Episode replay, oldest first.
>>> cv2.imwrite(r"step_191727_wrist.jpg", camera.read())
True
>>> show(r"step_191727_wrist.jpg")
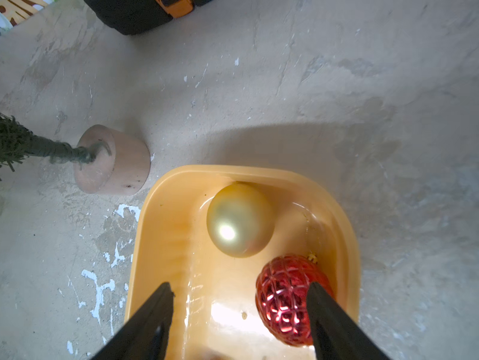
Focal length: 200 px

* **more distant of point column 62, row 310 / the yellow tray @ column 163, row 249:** point column 62, row 310
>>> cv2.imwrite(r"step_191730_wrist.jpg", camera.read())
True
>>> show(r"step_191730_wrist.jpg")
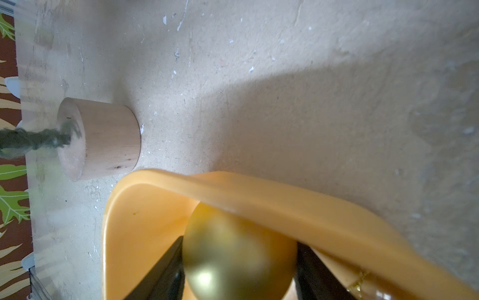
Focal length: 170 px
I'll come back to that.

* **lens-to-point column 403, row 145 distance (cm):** 8.0
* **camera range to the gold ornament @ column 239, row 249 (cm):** 6.7
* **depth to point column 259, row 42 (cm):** 11.2
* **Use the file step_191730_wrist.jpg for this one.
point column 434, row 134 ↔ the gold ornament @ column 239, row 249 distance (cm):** 9.8
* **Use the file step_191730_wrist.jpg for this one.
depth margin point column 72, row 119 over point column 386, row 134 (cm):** 7.1
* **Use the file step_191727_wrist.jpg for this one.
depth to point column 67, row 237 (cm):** 31.6
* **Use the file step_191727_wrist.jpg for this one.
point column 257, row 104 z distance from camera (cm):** 21.4
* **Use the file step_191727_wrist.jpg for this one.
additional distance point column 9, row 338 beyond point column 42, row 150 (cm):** 16.3
